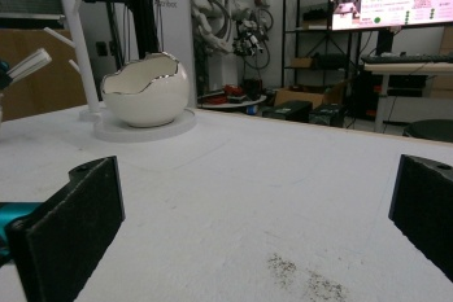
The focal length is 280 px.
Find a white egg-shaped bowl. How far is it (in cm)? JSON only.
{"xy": [146, 90], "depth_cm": 38.2}
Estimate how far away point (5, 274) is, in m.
0.178
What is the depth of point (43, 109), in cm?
125.2
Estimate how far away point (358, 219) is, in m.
0.213
